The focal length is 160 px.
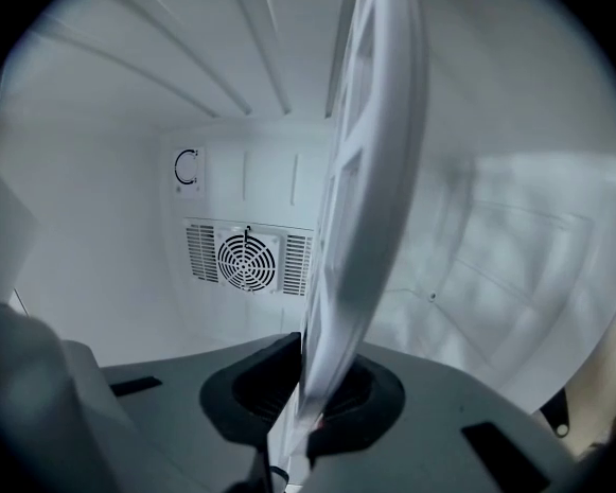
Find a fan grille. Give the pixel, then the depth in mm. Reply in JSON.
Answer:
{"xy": [249, 260], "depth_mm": 200}

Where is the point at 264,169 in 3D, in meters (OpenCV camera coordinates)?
(-0.048, -0.087, 0.166)

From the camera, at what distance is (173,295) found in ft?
0.70

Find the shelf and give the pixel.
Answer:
[359,194]

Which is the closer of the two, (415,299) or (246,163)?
(246,163)

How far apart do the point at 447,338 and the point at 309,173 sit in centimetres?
25.1

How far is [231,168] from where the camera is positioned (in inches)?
6.55

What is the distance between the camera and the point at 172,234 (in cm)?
19.6

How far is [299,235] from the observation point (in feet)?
0.62

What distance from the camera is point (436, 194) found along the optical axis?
0.17 metres

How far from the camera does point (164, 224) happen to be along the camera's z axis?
18.6 cm

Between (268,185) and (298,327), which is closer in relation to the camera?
(268,185)

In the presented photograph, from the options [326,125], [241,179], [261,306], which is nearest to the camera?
[326,125]

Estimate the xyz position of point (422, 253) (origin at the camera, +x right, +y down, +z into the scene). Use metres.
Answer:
(0.158, 0.009, 0.191)

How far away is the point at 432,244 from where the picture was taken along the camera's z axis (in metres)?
0.18

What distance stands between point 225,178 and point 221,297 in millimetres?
176

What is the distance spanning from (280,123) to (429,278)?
0.27 metres

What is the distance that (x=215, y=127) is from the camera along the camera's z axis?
0.15 m

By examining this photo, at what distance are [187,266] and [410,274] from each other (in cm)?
33.6
